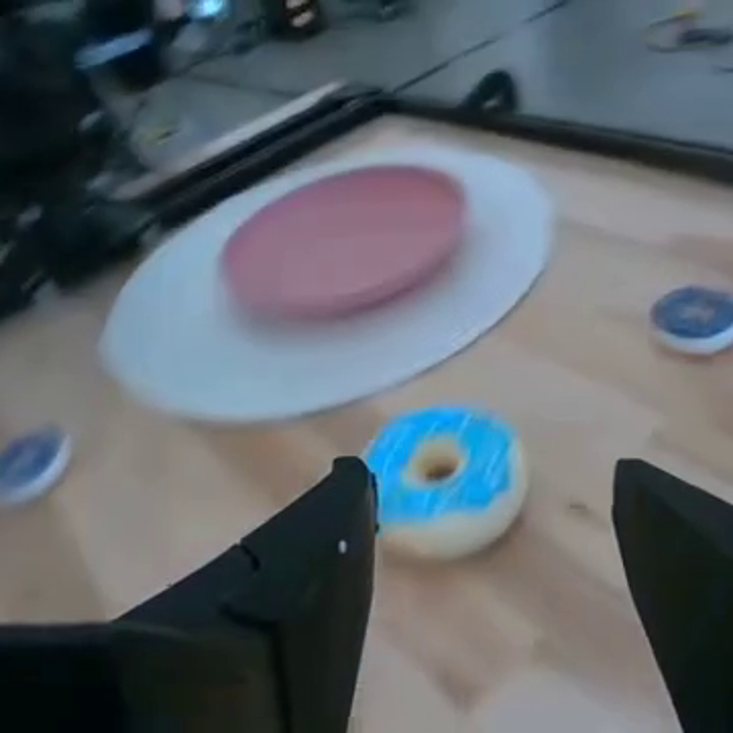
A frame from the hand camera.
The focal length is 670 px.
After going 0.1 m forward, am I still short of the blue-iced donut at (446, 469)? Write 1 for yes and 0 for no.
1
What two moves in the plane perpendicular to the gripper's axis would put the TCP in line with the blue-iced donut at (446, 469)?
Left 0.004 m, then down 0.103 m
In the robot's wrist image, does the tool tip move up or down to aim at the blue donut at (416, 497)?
Down
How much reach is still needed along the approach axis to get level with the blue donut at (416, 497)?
0.164 m
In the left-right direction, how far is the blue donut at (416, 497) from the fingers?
Left 0.019 m
